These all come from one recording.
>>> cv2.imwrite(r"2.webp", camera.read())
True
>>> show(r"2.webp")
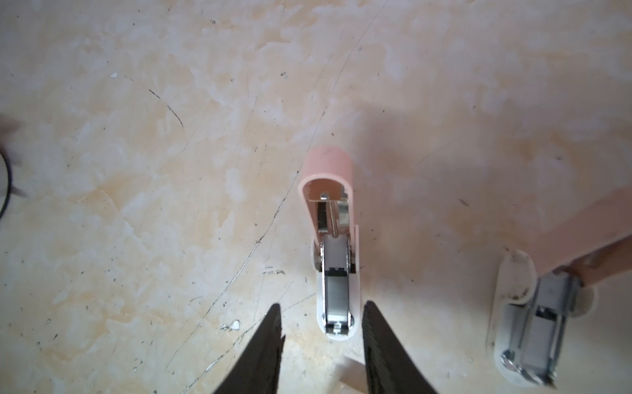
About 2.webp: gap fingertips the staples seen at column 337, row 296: 4 centimeters
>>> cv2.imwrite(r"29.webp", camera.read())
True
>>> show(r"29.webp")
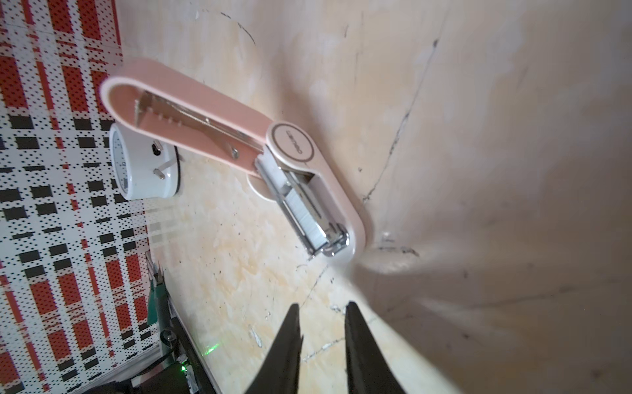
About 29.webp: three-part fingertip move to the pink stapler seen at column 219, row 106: 4 centimeters to the left / 8 centimeters up / 4 centimeters forward
